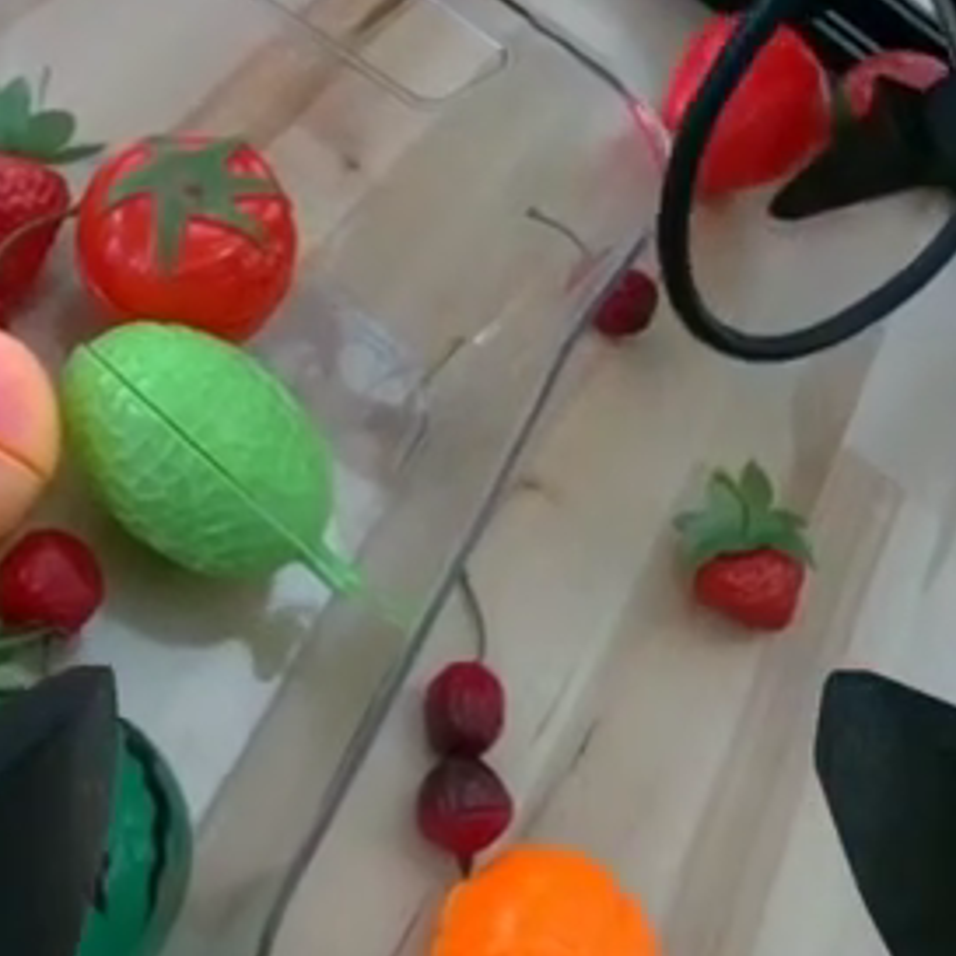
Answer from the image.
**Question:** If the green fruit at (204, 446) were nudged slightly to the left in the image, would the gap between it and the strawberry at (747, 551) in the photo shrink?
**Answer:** No.

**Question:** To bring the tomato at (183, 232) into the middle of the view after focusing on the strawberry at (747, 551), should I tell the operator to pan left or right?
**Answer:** Left.

